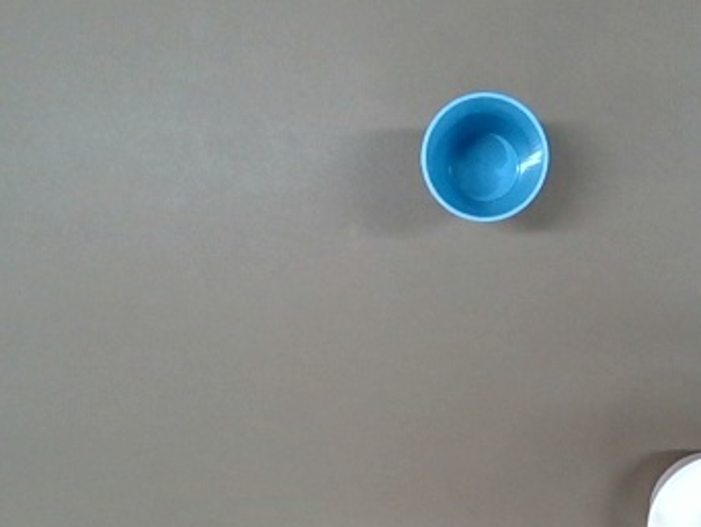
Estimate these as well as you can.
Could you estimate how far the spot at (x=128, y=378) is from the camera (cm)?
67.7 centimetres or so.
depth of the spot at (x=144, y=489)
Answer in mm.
The camera is 682 millimetres from the spot at (x=144, y=489).
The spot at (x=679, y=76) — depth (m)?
It's about 0.593 metres away.
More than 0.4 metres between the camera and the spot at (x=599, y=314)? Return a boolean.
True
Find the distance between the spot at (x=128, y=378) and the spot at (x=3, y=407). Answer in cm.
roughly 11.3 centimetres
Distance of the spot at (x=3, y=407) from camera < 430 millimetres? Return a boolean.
False
